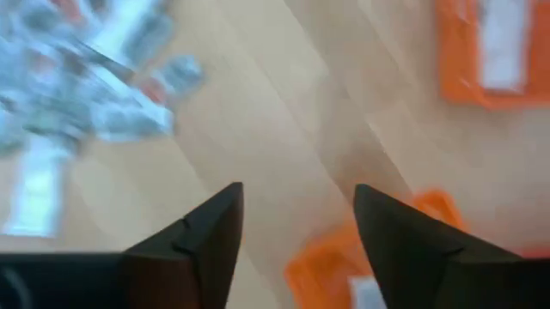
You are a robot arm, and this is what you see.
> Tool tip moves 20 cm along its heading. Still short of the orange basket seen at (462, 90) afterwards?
no
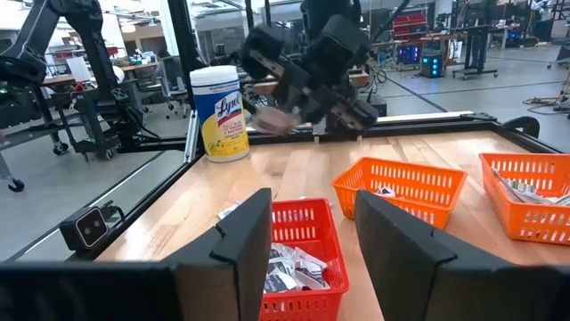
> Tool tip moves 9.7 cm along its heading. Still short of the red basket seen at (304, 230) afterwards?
yes
